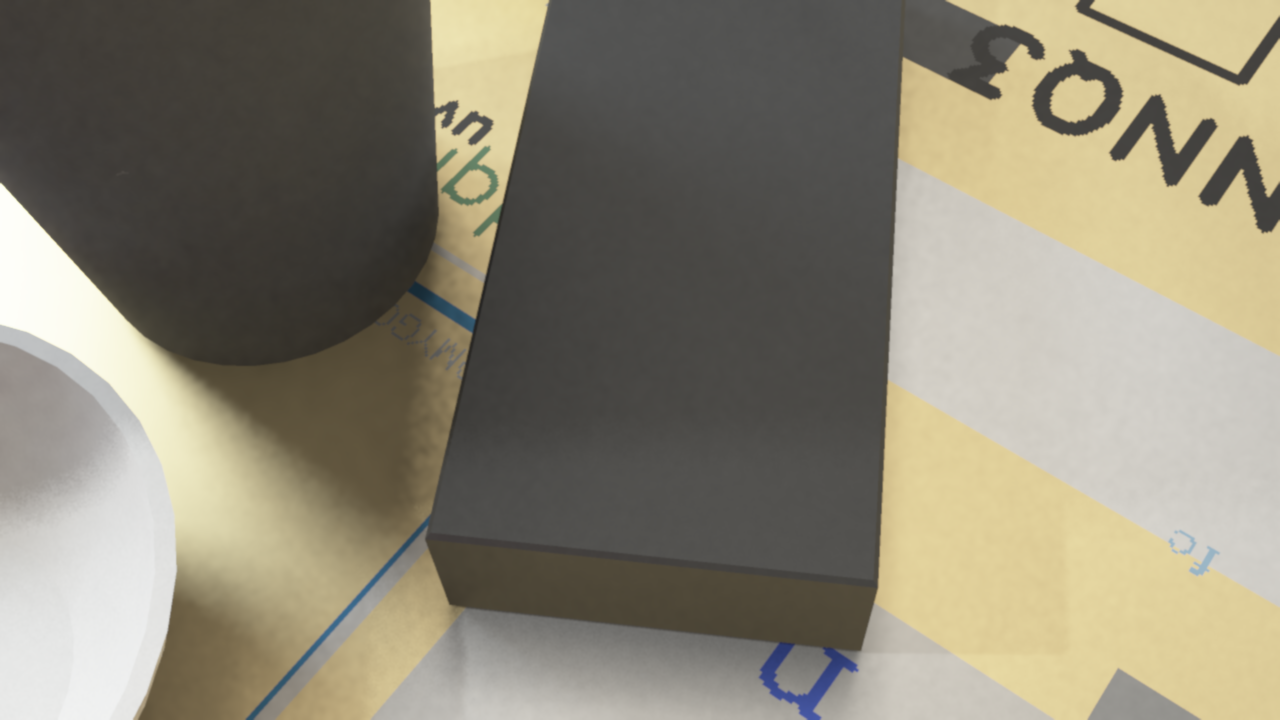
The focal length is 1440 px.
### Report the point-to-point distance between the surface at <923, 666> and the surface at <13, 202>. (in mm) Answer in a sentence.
The vector from the surface at <923, 666> to the surface at <13, 202> has a length of 191 millimeters.

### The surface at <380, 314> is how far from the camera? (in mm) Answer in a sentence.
The range from the camera to the surface at <380, 314> is 260 millimeters.

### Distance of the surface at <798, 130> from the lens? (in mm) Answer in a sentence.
The range from the camera to the surface at <798, 130> is 247 millimeters.

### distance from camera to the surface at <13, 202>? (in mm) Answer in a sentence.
Relative to the camera, the surface at <13, 202> sits at a depth of 278 millimeters.

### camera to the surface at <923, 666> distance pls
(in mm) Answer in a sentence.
In camera coordinates, the surface at <923, 666> has a depth of 222 millimeters.

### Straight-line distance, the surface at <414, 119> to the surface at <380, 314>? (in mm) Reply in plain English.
Straight-line distance, the surface at <414, 119> to the surface at <380, 314>: 44 millimeters.

